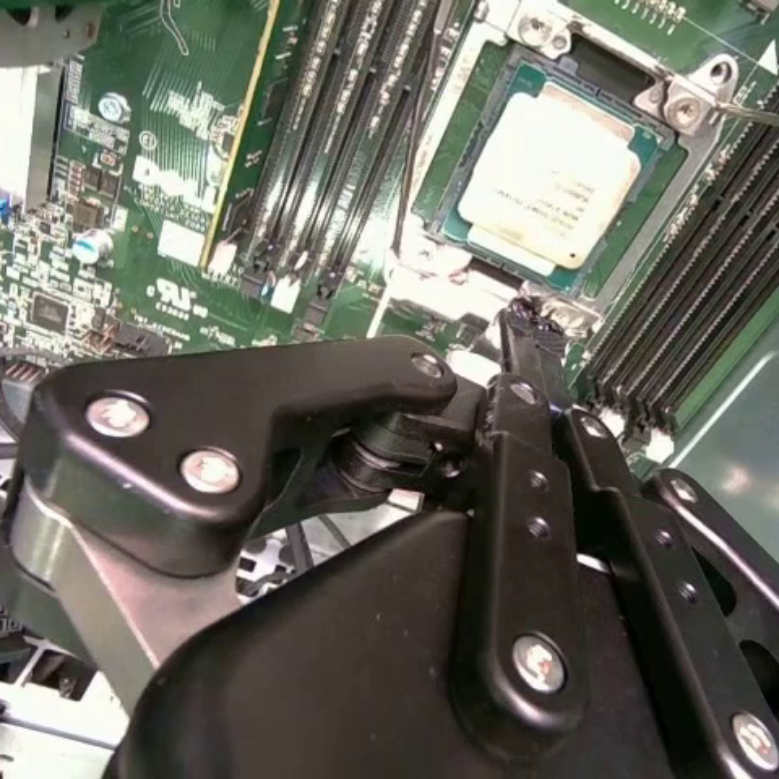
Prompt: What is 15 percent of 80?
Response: 15 percent of 80 is 12.

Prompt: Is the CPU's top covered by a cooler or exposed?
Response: Exposed

Prompt: What's the grasp width for the cpu at (549, 171)? Tell me briefly.
Response: 4.3 cm

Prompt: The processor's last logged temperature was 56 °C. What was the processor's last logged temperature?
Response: The processor's last logged temperature was 56 °C.

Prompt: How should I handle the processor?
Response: Hold it by its edges and avoid touching the contacts underneath.

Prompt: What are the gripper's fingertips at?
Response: The edge of the CPU socket

